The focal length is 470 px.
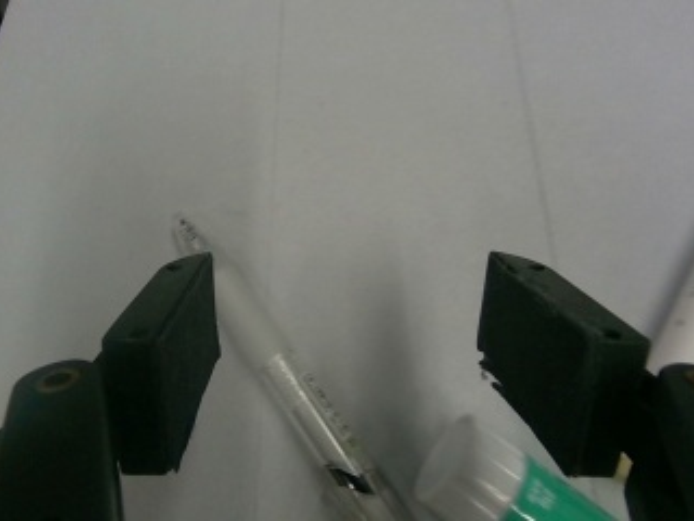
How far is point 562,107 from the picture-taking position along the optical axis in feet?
0.59

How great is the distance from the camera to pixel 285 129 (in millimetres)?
164

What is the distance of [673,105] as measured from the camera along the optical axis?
7.25 inches

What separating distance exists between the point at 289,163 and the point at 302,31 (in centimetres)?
5.9

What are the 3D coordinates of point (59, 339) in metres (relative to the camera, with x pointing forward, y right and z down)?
(0.131, -0.085, 0.023)

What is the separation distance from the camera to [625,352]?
71 millimetres

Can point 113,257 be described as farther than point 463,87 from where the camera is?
No

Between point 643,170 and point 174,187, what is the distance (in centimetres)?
16.1

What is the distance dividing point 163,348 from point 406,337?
0.09 metres

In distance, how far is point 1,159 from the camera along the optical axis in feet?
0.49

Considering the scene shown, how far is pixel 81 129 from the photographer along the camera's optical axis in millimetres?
156

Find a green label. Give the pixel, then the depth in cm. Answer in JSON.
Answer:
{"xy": [549, 500], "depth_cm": 10.7}

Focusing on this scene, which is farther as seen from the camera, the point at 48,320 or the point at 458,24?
the point at 458,24

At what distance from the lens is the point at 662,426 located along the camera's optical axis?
6.5 cm

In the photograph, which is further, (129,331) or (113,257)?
(113,257)

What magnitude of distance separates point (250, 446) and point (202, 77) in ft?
0.42

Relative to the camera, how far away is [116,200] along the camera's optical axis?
0.15m

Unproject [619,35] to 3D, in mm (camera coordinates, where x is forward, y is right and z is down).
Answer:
(194, 106, -88)
